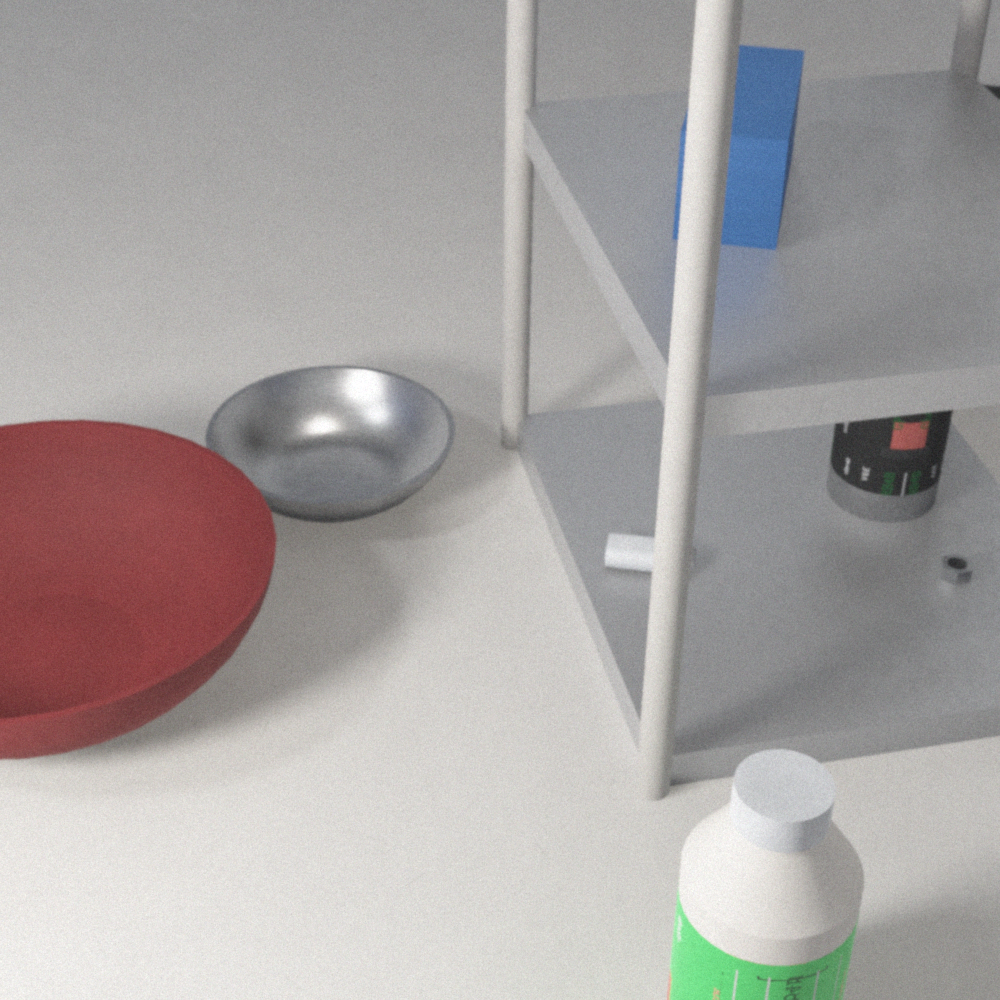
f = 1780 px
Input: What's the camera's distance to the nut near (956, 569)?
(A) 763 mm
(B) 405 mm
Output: (A)
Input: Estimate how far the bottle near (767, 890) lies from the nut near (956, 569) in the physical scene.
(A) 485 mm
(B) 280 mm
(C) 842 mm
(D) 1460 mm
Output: (B)
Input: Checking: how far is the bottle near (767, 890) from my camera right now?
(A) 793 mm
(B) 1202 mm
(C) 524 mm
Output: (C)
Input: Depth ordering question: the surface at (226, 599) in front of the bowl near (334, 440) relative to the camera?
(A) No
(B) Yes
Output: (B)
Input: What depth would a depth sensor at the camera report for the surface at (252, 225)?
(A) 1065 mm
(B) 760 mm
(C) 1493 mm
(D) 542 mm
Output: (A)
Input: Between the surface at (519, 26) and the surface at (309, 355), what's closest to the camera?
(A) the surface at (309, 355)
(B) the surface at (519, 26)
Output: (B)
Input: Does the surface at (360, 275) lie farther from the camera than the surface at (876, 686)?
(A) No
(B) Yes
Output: (B)
